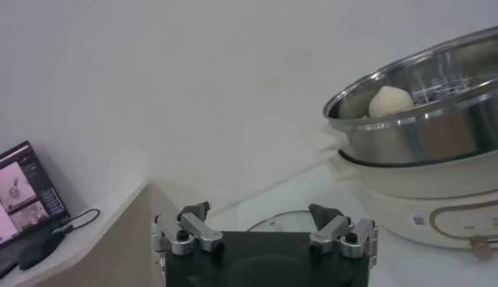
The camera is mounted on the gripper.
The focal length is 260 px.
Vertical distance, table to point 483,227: 0.049 m
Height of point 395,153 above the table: 0.173 m
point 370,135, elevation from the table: 0.200 m
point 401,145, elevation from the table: 0.184 m
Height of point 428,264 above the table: 0.000 m
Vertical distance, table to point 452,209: 0.078 m
